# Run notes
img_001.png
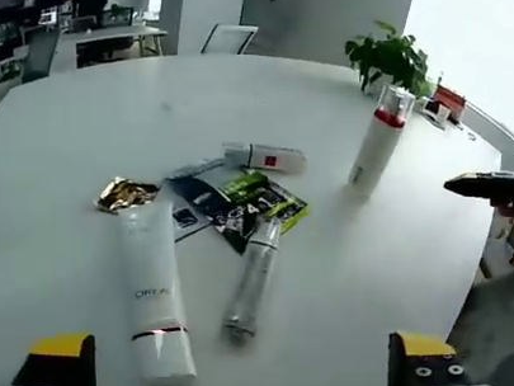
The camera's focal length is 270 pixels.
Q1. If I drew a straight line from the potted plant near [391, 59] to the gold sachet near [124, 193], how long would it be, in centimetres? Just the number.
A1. 102.0

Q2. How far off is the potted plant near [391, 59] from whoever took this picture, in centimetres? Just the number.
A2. 84.8

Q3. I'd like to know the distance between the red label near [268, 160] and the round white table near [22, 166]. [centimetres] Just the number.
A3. 39.3

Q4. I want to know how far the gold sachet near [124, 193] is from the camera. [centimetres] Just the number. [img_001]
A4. 29.7

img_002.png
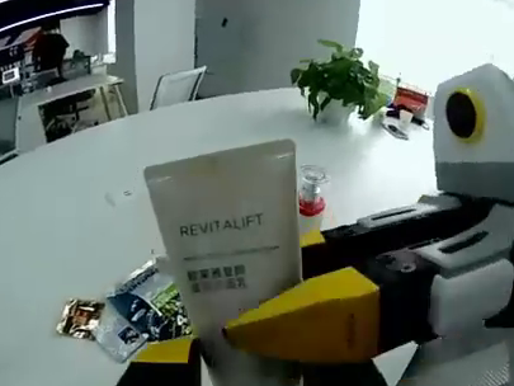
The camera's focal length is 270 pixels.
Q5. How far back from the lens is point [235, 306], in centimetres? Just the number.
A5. 8.9

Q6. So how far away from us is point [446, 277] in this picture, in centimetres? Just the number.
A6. 6.2

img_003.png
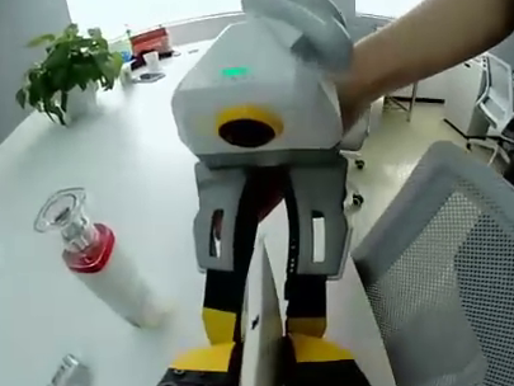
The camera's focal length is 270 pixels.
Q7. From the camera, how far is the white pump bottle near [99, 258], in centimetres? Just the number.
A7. 15.8

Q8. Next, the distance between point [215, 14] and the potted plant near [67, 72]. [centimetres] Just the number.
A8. 171.0

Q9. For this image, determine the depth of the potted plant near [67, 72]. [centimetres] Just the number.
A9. 60.1

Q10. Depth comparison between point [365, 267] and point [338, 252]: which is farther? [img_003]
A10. point [365, 267]

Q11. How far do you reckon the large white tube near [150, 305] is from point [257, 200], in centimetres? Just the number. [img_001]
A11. 18.9

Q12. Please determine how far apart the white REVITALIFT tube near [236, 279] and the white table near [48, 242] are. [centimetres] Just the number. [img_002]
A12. 50.6

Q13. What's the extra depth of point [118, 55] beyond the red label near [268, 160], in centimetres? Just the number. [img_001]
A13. 239.0

